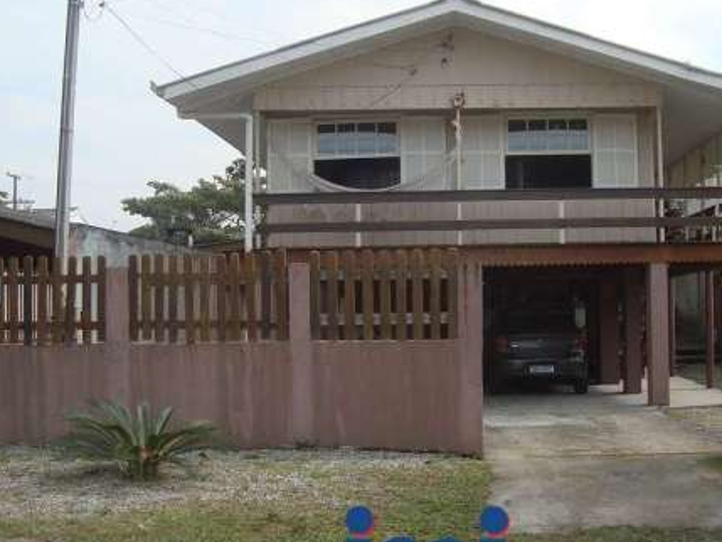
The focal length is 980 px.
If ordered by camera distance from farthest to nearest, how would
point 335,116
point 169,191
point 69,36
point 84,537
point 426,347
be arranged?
point 169,191, point 335,116, point 69,36, point 426,347, point 84,537

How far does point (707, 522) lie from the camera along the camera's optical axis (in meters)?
7.04

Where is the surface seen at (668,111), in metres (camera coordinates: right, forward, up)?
(5.15, 16.23, 2.67)

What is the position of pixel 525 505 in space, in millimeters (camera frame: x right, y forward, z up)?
(1294, 7644, -1844)

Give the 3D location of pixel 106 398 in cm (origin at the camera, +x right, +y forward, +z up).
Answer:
(-253, 1001, -127)

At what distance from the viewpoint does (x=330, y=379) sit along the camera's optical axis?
974cm

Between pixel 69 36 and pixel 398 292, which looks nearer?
pixel 398 292

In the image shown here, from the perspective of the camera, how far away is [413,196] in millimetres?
13763

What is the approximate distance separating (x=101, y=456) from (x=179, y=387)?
5.00ft

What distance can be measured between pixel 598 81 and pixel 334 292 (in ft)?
23.5

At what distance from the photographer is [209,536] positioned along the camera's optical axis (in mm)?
6800

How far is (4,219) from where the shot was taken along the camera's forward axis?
45.5ft

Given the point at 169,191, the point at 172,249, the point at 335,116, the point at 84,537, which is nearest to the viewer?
the point at 84,537

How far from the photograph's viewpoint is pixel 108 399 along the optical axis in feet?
32.4

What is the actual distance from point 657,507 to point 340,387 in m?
3.42

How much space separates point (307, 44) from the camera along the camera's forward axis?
47.2 feet

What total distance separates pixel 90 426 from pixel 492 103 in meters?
8.66

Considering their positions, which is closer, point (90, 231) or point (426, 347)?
point (426, 347)

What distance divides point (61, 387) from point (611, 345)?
9749mm

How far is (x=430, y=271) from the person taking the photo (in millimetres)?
9688

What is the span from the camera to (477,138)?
15301 mm

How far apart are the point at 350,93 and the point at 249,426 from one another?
683 centimetres
